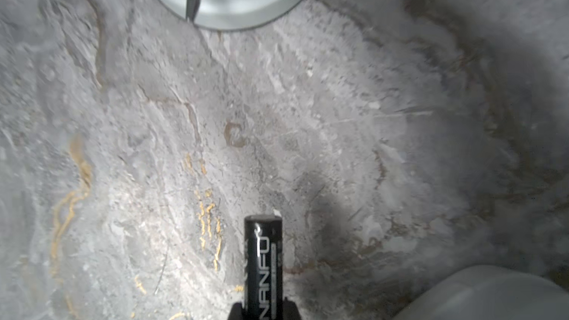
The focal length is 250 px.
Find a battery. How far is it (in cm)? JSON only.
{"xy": [261, 302], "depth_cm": 8.1}
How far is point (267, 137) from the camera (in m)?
0.14
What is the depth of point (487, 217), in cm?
13.0
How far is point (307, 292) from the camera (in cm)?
13.3
